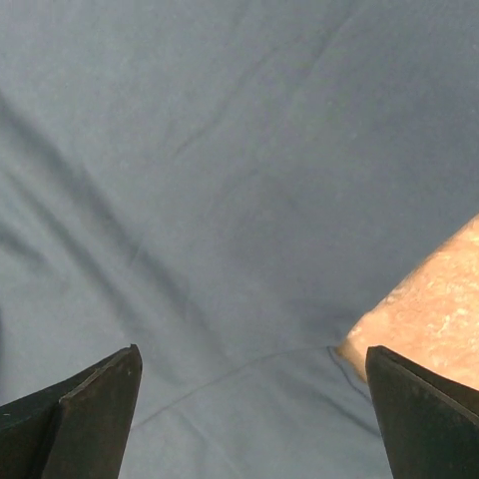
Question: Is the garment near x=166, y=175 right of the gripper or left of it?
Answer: Should be left.

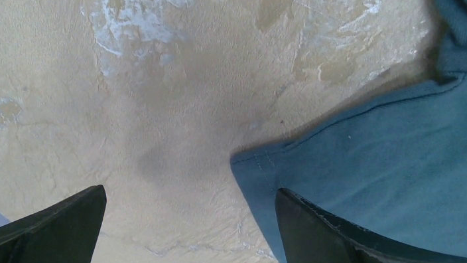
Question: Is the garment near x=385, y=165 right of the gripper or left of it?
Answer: Should be right.

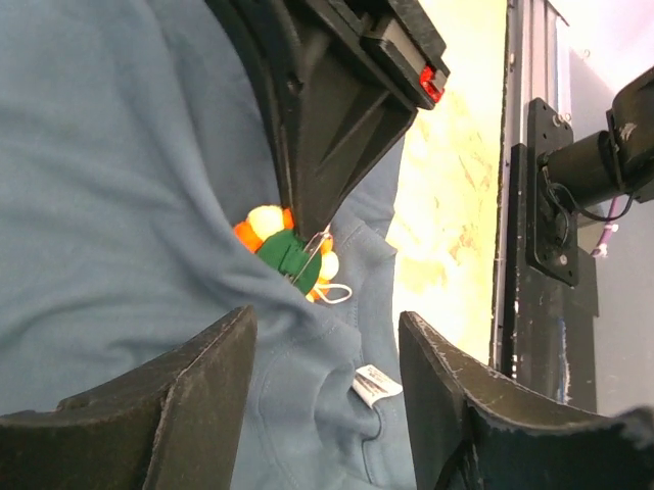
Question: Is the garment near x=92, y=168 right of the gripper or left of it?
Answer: Should be left.

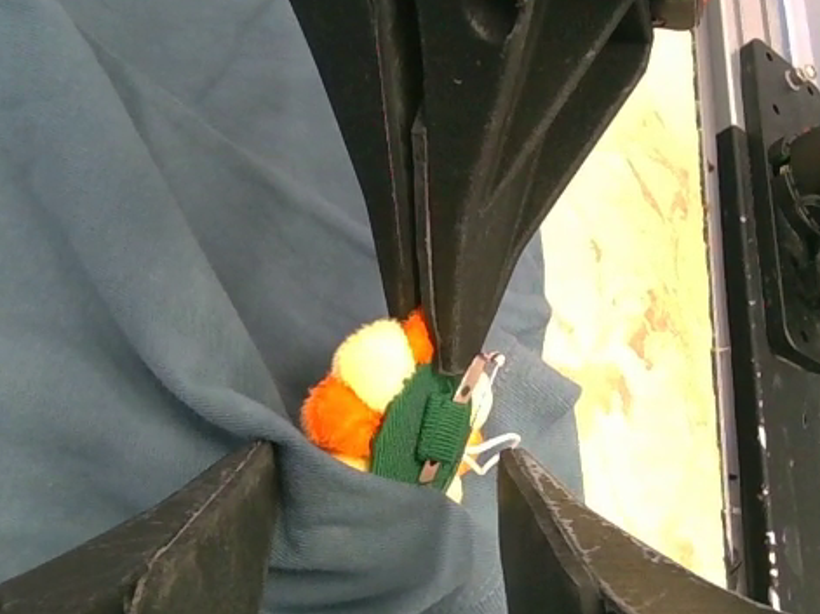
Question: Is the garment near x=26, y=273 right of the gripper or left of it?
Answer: Should be left.

